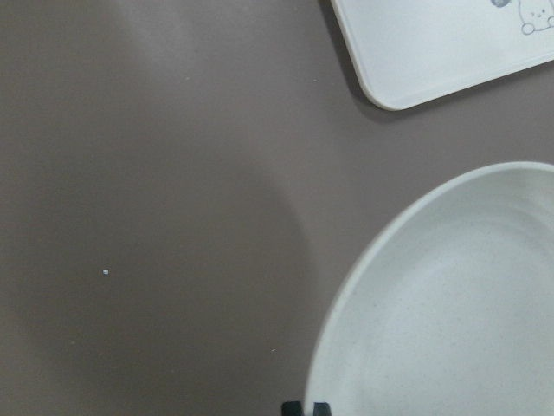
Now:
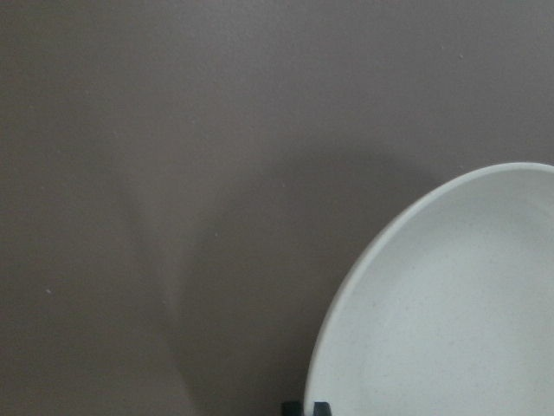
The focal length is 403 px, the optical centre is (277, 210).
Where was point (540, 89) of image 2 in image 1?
out of view
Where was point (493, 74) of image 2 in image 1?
out of view
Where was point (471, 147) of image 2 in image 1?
out of view
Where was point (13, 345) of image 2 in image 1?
hidden
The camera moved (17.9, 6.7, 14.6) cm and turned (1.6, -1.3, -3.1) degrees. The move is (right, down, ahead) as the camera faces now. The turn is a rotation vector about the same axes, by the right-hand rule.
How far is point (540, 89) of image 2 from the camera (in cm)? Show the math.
In image 1: out of view, so can't triangulate
Depth: about 27.8 cm
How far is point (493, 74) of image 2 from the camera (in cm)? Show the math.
In image 1: out of view, so can't triangulate
Depth: about 26.8 cm
